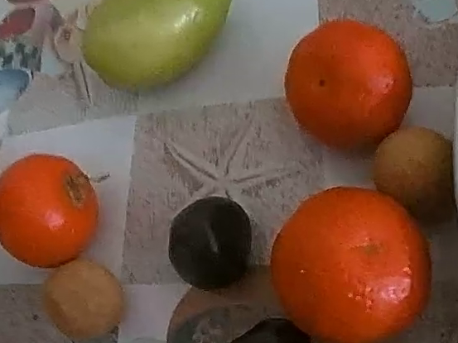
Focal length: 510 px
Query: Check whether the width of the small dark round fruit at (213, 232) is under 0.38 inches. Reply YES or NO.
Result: NO
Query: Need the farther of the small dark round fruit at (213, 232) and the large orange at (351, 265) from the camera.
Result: the small dark round fruit
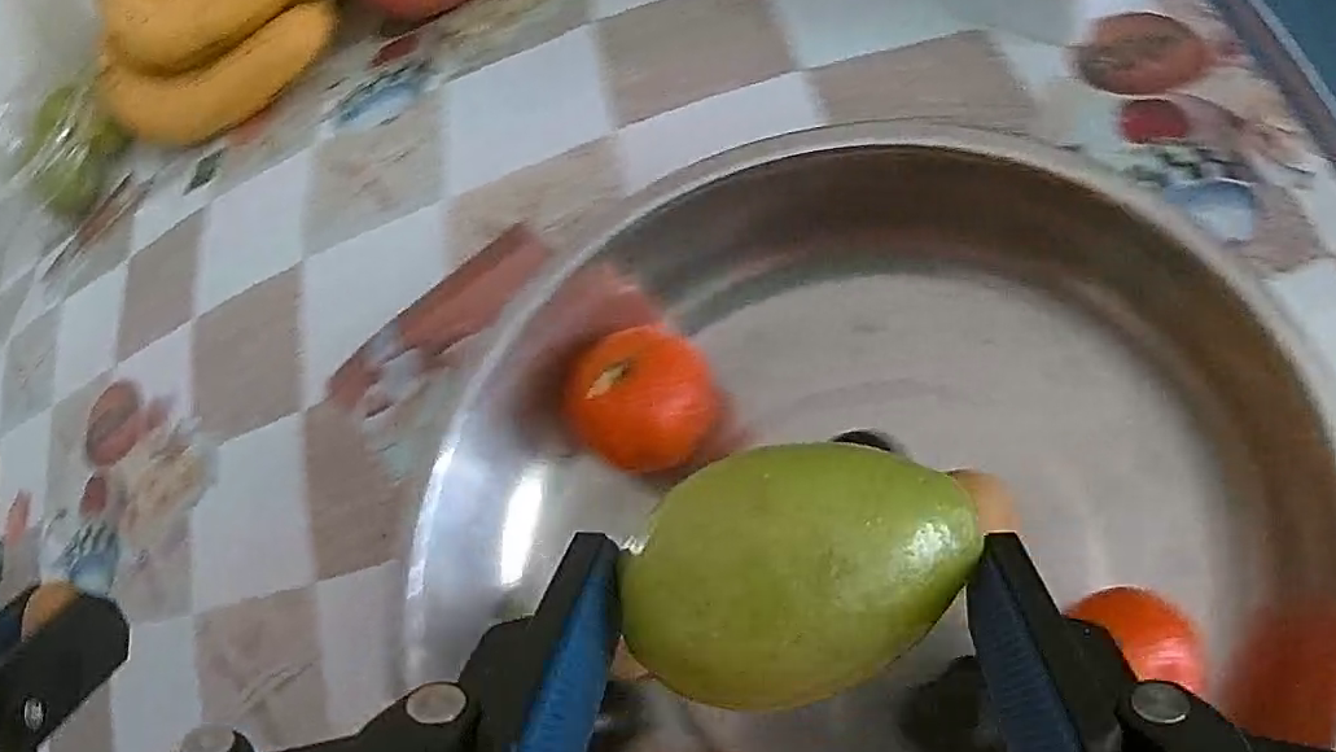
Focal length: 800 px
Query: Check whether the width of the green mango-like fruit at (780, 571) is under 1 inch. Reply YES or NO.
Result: NO
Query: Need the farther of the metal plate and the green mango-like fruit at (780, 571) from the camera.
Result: the metal plate
